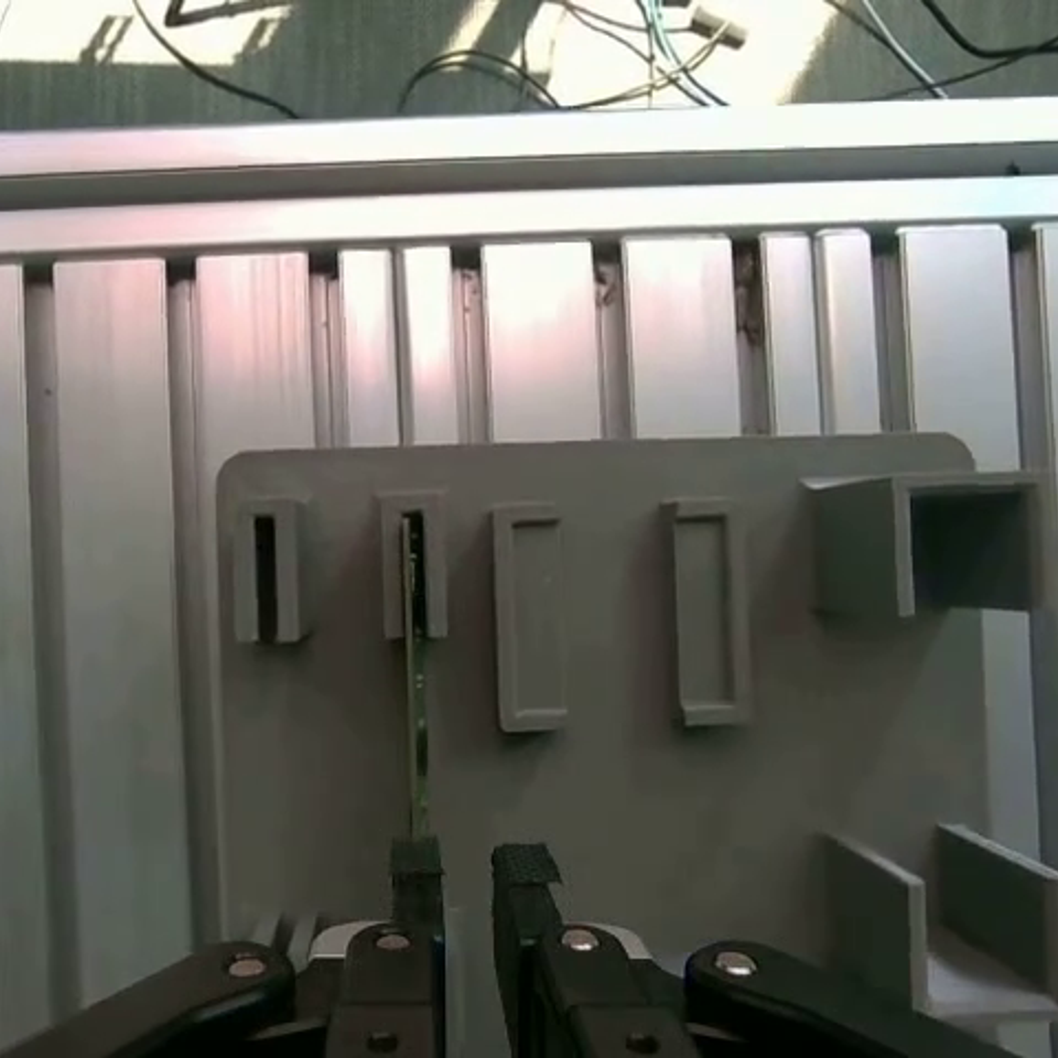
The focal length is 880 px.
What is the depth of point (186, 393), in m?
0.245
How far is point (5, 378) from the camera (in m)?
0.241
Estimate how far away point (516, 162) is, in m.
0.242
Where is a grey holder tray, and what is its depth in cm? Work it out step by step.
Position in the image: (706, 649)
Edges: (217, 757), (984, 734)
Span in the image = √((984 - 217)² + (757 - 734)²) = 767 px
Real span ≈ 20.8 cm
Depth = focal length × real span / span in the image = 880 × 20.8 / 767 = 23.9 cm
